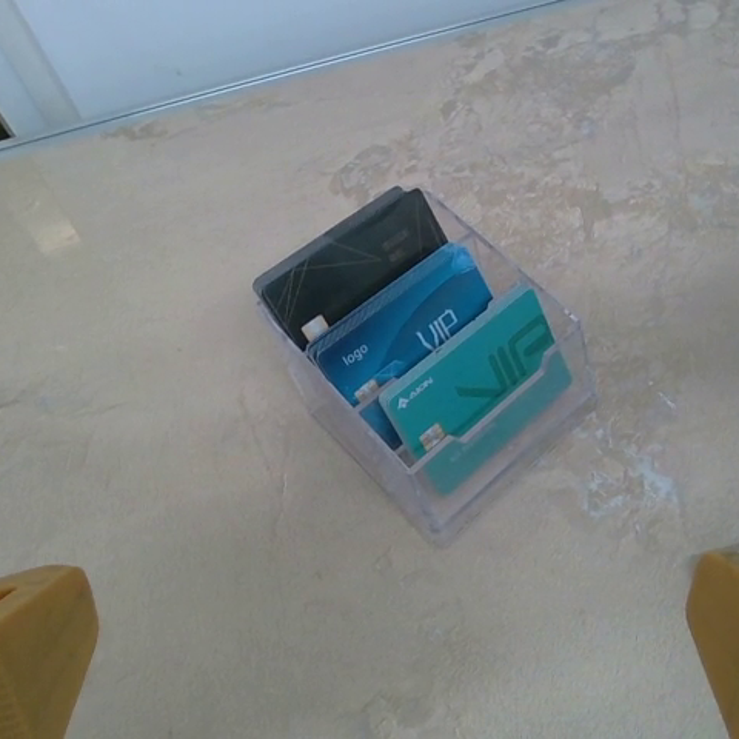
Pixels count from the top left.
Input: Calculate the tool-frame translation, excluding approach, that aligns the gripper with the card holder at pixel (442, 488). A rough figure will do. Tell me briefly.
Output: The gripper should go 24 millimeters right and 85 millimeters down.
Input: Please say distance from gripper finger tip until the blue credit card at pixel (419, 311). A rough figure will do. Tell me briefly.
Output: The gap is 180 millimeters.
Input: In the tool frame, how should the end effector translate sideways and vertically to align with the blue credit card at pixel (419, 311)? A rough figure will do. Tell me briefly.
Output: The gripper should go 15 millimeters right and 23 millimeters down.
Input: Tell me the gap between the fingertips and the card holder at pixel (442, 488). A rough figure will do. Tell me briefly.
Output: The card holder at pixel (442, 488) is 161 millimeters away.
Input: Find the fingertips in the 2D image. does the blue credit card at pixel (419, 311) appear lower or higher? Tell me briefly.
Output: The blue credit card at pixel (419, 311) is higher in the 2D image.
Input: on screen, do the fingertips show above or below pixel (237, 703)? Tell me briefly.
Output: In the picture, the fingertips are above pixel (237, 703).
